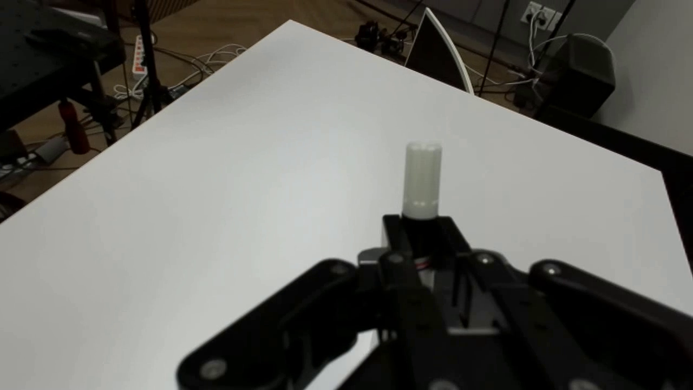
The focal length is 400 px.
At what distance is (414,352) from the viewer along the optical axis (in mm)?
78

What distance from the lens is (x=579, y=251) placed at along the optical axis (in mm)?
565

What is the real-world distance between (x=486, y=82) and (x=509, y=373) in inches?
101.70

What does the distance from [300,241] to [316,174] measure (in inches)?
4.59

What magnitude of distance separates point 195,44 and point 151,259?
6.074 ft

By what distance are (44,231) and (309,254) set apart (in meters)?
0.27

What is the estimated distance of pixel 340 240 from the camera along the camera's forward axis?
0.48 meters

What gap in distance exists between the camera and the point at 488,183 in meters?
0.62

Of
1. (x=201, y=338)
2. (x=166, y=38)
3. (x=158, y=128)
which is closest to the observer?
(x=201, y=338)

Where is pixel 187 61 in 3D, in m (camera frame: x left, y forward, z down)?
(0.757, 1.870, -0.637)

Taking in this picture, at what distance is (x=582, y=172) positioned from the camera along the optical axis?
70.2cm

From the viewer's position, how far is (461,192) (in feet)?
1.95

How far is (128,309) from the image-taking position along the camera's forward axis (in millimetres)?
374

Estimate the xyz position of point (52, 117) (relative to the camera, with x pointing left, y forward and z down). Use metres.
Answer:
(1.063, 1.427, -0.286)

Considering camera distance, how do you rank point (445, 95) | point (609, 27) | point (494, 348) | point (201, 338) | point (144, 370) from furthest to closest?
point (609, 27) → point (445, 95) → point (201, 338) → point (144, 370) → point (494, 348)

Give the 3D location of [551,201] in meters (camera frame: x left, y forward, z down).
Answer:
(-0.322, 0.629, 0.007)

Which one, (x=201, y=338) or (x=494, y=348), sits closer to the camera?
(x=494, y=348)

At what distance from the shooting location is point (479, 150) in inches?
26.64

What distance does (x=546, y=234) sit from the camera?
57.4 centimetres

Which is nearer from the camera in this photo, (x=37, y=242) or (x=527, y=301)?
(x=527, y=301)

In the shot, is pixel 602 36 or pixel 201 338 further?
pixel 602 36

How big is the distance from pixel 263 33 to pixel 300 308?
2337 millimetres

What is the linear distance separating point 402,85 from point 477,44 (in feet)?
7.28
